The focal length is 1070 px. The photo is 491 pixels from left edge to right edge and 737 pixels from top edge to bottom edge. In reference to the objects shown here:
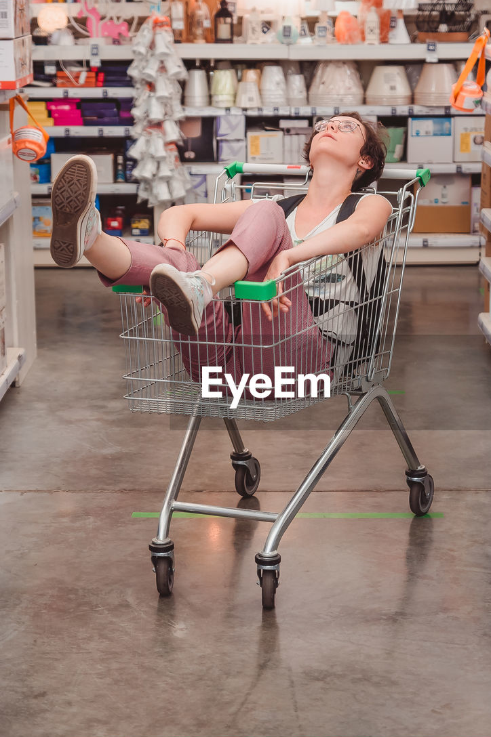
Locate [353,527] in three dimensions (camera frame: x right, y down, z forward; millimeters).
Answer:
(354, 520, 3480)

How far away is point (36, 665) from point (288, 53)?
5276 millimetres

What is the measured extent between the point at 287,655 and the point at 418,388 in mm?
2415

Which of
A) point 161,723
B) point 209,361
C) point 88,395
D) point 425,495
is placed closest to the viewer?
point 161,723

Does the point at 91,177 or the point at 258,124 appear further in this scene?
the point at 258,124

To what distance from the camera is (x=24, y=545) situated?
336 centimetres

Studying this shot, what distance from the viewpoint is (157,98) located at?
692cm

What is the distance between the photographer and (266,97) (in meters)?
7.19

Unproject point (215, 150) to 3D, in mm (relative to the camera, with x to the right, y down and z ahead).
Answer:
(-210, -1515, 7440)

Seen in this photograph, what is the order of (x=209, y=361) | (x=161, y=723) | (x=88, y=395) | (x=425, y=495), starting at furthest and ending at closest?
1. (x=88, y=395)
2. (x=425, y=495)
3. (x=209, y=361)
4. (x=161, y=723)

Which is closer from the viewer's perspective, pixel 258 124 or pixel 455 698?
pixel 455 698

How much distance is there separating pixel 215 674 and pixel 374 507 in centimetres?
119

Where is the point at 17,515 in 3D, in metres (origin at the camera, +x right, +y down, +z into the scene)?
(-0.77, 0.49, 3.60)

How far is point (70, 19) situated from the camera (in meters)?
7.37

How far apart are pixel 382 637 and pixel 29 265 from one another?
3205 millimetres

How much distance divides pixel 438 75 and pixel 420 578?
484 centimetres

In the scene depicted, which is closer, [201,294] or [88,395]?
[201,294]

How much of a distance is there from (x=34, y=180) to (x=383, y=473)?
4408mm

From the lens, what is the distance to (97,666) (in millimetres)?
2649

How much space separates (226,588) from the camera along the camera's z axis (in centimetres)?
307

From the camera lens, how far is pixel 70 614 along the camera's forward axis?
2.92m

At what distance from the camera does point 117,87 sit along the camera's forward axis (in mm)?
7233

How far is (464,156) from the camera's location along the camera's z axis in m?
7.31
